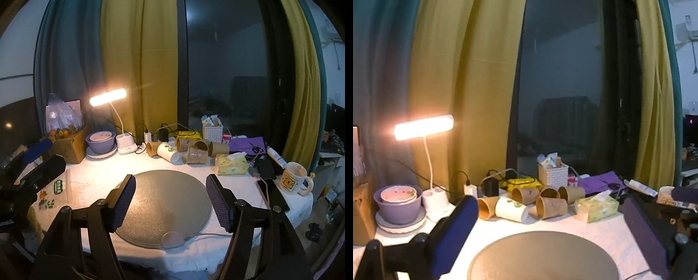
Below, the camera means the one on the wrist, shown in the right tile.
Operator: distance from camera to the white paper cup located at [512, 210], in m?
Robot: 0.535 metres
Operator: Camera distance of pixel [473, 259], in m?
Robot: 0.363 metres
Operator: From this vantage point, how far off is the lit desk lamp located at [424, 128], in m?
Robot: 0.418 metres
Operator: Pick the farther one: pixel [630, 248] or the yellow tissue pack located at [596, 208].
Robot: the yellow tissue pack located at [596, 208]
